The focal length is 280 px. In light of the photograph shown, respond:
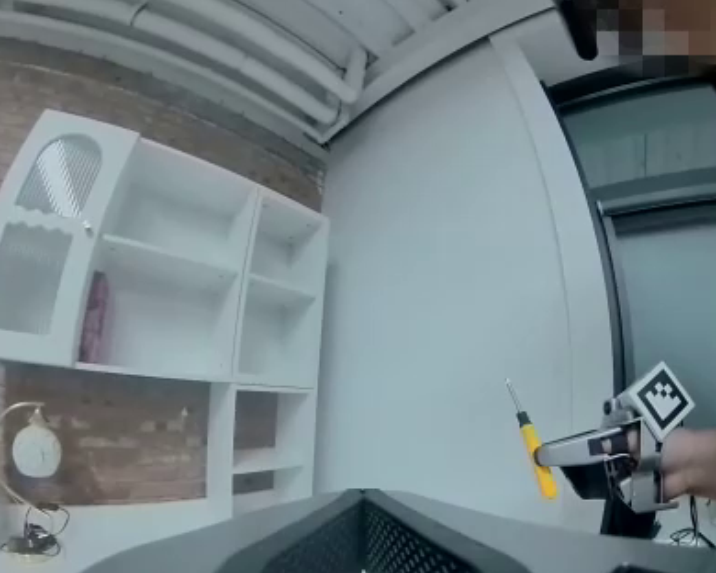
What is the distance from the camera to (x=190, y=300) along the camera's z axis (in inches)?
35.89

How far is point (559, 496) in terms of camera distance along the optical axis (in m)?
0.450

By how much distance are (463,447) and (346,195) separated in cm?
127.2

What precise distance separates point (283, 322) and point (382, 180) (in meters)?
0.777

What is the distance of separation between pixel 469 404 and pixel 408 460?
0.915 ft

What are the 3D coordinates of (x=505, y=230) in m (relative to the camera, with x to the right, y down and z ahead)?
(0.441, -0.182, 0.796)

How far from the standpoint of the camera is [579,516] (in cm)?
39.7

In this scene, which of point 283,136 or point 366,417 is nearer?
point 366,417

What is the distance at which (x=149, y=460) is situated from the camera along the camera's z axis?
2.309ft

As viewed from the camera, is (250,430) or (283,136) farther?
(283,136)

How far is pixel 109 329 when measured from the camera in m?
0.697

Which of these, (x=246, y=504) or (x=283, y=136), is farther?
(x=283, y=136)

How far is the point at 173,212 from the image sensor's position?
0.940m

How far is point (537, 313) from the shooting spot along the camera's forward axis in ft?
2.159

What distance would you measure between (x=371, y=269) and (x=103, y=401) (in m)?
1.105

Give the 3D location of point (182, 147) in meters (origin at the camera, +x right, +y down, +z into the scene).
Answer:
(-0.765, -0.650, 1.105)

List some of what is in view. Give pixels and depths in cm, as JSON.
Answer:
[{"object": "screwdriver", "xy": [531, 447], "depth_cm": 26.8}]

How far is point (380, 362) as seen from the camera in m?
0.970
